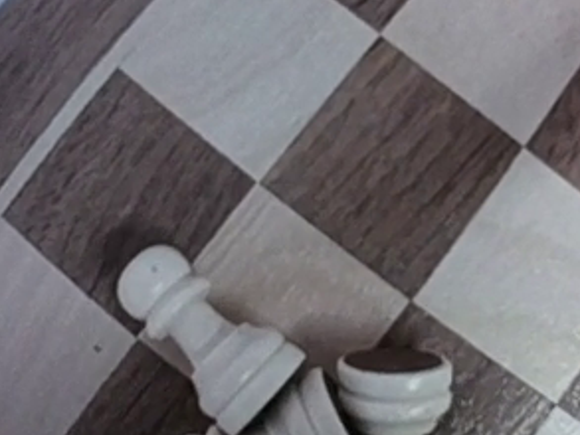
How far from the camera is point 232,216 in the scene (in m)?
0.104

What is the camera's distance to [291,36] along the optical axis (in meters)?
0.105

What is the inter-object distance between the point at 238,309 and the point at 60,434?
3.6 centimetres

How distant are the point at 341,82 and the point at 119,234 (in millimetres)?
42

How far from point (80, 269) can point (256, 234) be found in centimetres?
2.9

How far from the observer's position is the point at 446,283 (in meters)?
0.102

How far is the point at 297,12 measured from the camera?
10.6 cm

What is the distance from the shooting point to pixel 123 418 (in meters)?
0.102

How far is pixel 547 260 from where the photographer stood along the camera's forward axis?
4.01 inches

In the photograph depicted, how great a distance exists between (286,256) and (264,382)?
0.069 feet

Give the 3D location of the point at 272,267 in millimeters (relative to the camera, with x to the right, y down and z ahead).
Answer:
(-3, 8, 103)

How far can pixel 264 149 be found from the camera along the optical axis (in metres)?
0.104

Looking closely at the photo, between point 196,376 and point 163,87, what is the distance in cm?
4.5

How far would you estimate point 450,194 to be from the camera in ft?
0.338

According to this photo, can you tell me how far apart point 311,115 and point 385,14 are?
0.021 metres

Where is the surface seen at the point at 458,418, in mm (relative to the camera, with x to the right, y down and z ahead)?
(26, 32, 100)

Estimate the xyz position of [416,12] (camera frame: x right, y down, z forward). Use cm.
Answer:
(2.0, -3.3, 10.5)

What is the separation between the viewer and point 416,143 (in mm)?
104
